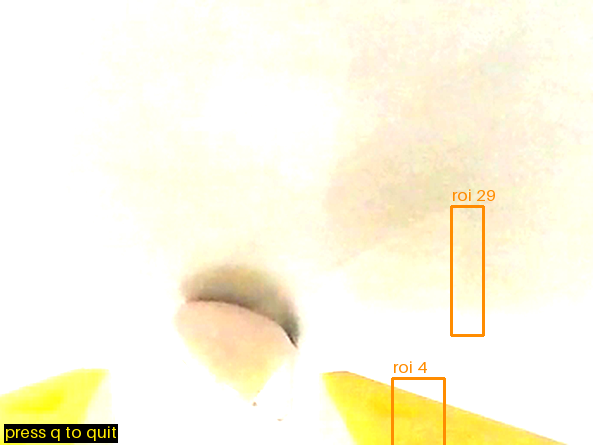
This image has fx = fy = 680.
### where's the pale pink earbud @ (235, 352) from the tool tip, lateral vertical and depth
right by 0.3 cm / up by 0.5 cm / forward by 0.4 cm

